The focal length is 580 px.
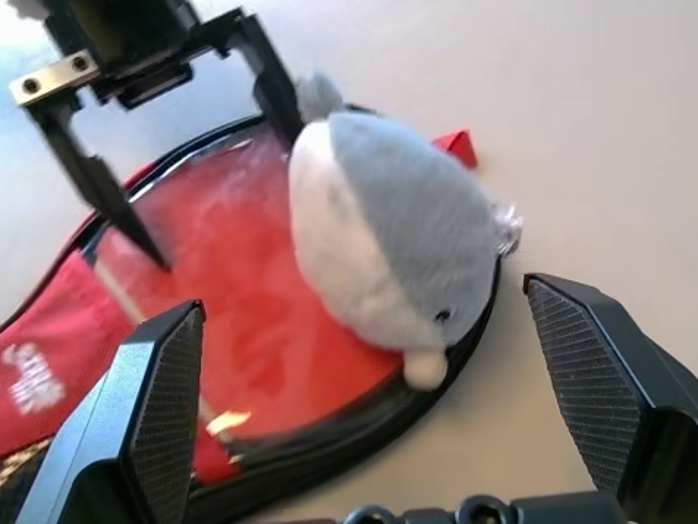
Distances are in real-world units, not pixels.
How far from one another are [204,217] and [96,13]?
0.095m

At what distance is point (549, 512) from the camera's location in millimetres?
60

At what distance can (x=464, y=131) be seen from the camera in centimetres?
27.3

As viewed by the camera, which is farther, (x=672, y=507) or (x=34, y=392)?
(x=34, y=392)

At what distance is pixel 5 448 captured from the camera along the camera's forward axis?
22.2 centimetres

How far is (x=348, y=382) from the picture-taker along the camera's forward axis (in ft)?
0.743

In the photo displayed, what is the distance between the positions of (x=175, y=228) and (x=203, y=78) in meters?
0.116

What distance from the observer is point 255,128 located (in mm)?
301

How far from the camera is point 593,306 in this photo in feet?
0.325

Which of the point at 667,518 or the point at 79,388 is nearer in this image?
the point at 667,518

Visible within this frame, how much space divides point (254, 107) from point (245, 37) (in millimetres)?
71

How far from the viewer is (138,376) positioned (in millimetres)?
91

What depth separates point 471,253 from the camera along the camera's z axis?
0.206 meters

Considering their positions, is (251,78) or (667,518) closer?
(667,518)

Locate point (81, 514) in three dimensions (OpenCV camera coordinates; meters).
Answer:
(-0.034, 0.032, 0.074)

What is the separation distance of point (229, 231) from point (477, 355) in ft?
0.407

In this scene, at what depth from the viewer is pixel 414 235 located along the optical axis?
0.642 ft

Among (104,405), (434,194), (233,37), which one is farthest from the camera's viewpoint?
(233,37)

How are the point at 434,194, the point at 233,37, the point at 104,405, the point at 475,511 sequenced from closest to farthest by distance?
the point at 475,511, the point at 104,405, the point at 434,194, the point at 233,37

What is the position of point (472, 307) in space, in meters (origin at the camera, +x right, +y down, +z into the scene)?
(0.046, 0.017, 0.214)

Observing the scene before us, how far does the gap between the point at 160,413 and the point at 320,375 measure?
0.141 meters

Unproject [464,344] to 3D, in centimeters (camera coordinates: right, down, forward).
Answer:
(4.5, 3.2, 22.7)

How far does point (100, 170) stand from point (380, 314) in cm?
14.3
